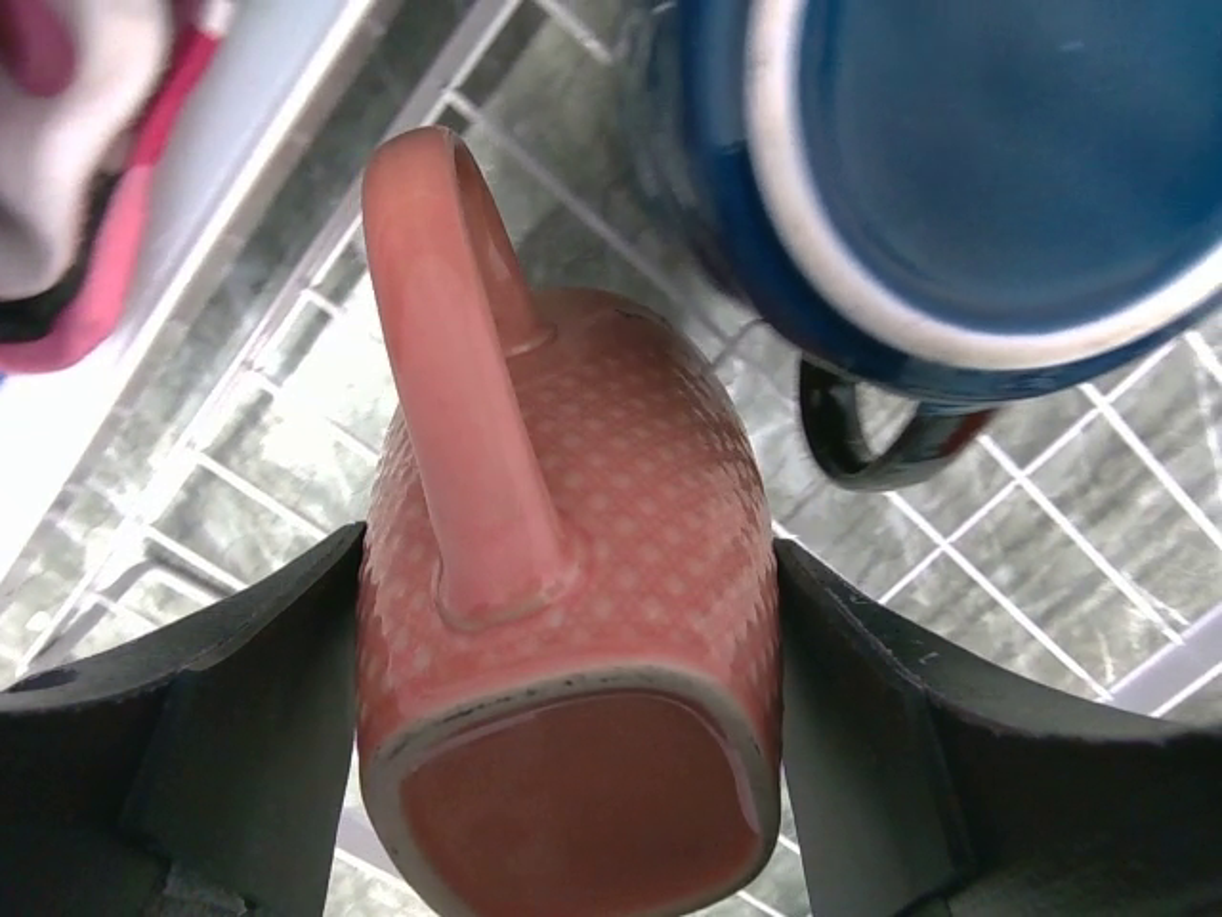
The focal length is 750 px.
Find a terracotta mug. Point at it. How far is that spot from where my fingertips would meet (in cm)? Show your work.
Where the fingertips would meet: at (578, 552), depth ≈ 14.9 cm
Terracotta mug: at (569, 686), depth ≈ 8.5 cm
Forward = object depth - fingertip depth = 8.5 - 14.9 = -6.4 cm
Right of the fingertips ≈ 0.2 cm
Down from the fingertips ≈ 0.8 cm
Straight-line distance = √(forward² + right² + down²) = √((-6.4)² + 0.2² + 0.8²) = 6.5 cm
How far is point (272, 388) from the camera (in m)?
0.223
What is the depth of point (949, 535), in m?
0.256
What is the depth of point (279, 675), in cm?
9.7
